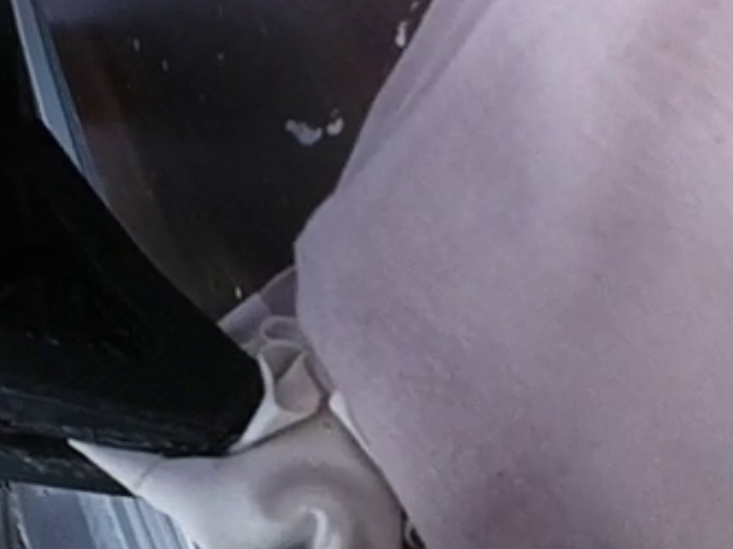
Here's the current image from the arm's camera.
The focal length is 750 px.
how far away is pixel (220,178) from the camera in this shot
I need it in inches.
Around 5.9 in.
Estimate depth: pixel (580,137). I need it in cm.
Around 7.2 cm.
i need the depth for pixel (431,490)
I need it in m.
Around 0.088 m.
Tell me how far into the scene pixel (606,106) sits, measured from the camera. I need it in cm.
Around 6.9 cm.
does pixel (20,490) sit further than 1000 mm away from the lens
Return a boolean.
False
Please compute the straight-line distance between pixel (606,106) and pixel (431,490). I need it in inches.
Around 1.9 in.
